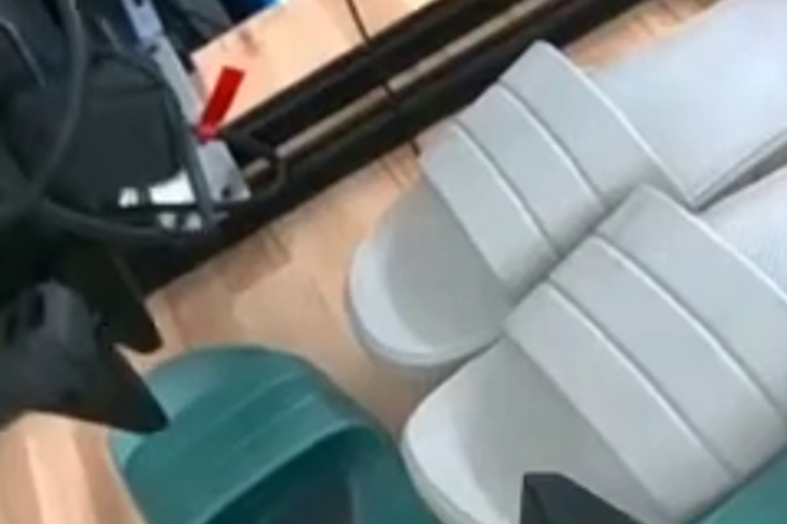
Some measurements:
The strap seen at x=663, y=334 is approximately 4 inches in width.
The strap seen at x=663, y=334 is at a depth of 14 inches.
